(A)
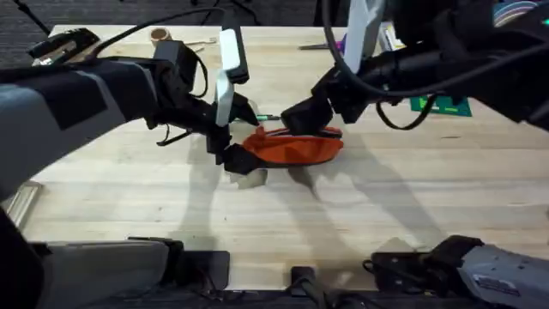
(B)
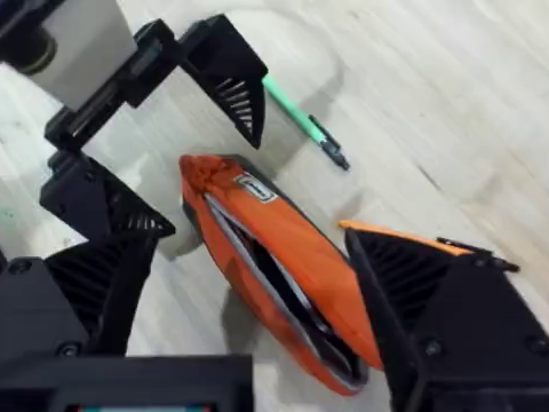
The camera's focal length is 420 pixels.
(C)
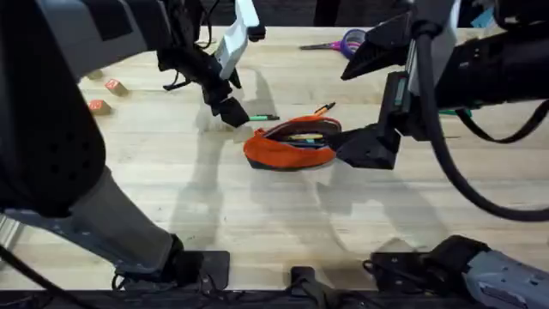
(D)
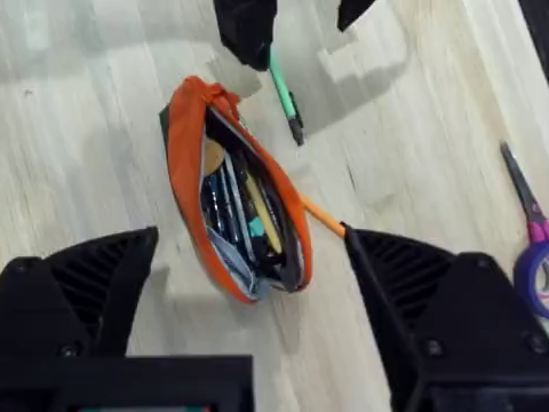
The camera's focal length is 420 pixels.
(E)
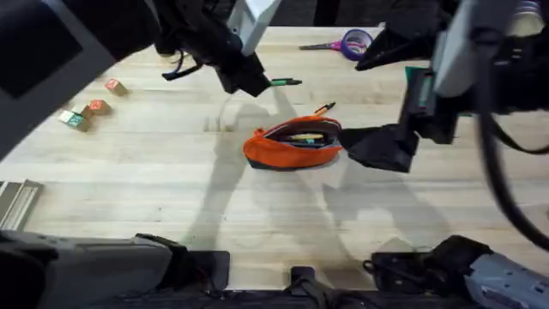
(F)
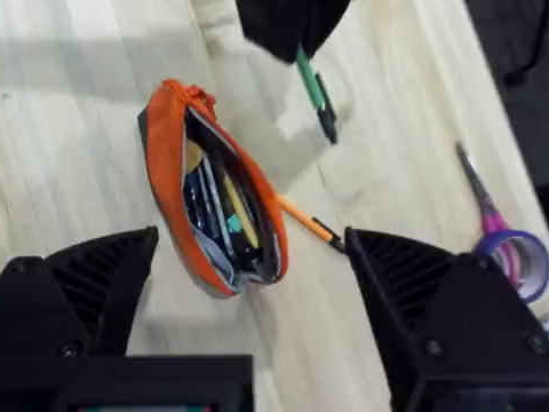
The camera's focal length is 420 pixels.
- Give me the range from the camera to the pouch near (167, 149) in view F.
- The camera depth at the pouch near (167, 149) in view F is 388 millimeters.
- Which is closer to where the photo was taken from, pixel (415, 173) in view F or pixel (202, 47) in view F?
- Of pixel (202, 47) in view F and pixel (415, 173) in view F, the one nearer the lens is pixel (202, 47) in view F.
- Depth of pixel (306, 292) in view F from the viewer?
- From the lens, pixel (306, 292) in view F is about 488 millimeters away.
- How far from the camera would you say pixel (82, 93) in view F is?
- The distance from the camera to pixel (82, 93) in view F is 435 millimeters.
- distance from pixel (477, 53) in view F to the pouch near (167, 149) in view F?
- The real-world distance between pixel (477, 53) in view F and the pouch near (167, 149) in view F is approximately 494 millimeters.
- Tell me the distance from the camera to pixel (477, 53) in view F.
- The depth of pixel (477, 53) in view F is 629 millimeters.
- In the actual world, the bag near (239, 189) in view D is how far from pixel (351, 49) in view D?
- The Euclidean distance from the bag near (239, 189) in view D to pixel (351, 49) in view D measures 233 millimeters.
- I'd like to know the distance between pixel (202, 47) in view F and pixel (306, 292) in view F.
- Pixel (306, 292) in view F lies at a distance from pixel (202, 47) in view F of about 312 millimeters.
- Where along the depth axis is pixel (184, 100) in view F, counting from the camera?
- In camera coordinates, pixel (184, 100) in view F has a depth of 374 millimeters.
